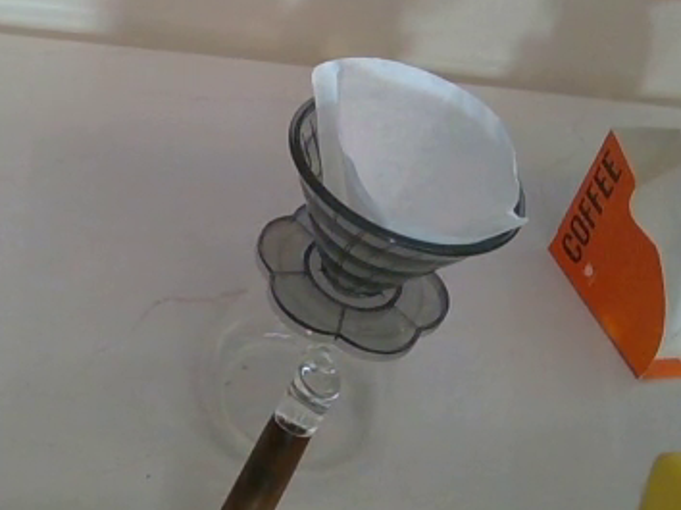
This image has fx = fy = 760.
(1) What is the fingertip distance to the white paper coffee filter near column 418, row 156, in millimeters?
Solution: 241 mm
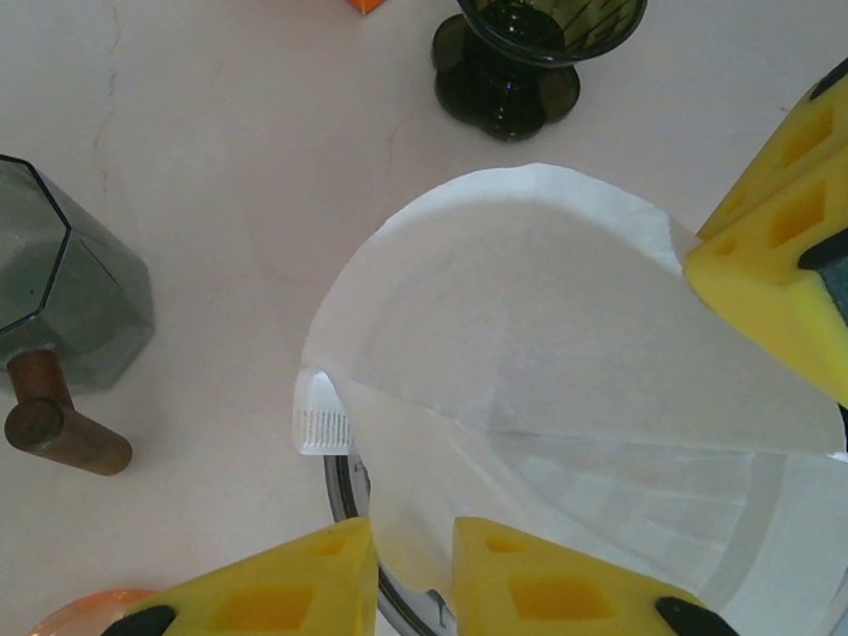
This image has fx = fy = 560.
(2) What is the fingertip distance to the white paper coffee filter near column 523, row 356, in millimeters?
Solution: 61 mm
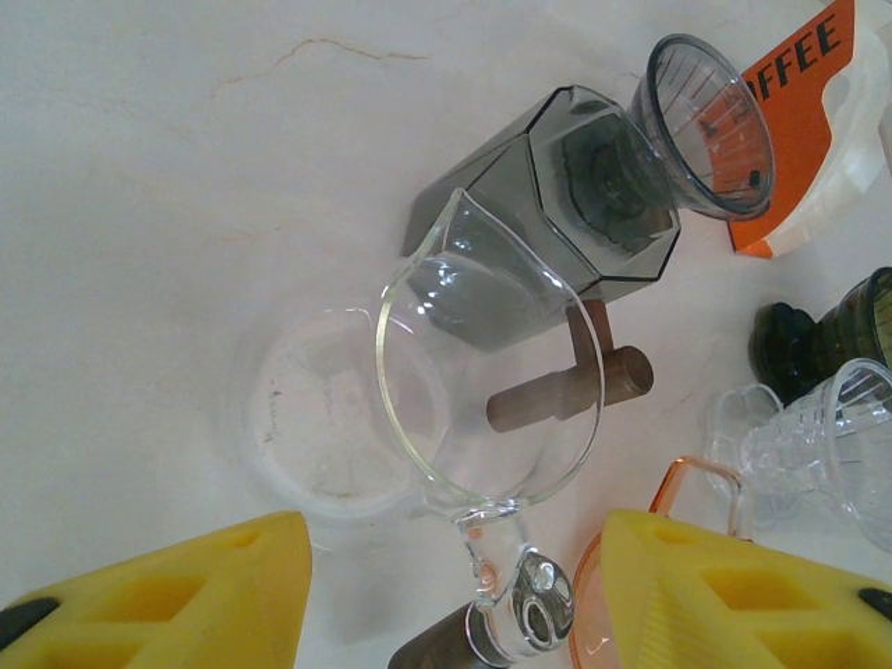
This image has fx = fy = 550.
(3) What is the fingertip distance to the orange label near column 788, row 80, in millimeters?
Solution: 425 mm
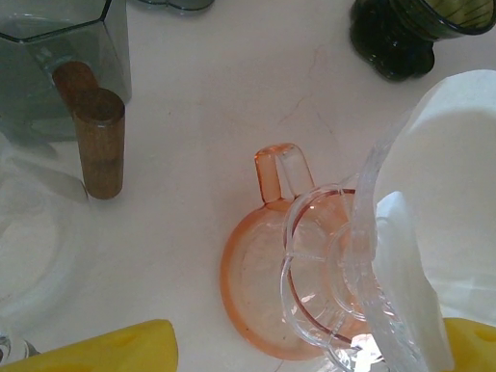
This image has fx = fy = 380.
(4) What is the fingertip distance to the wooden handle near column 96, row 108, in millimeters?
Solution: 124 mm
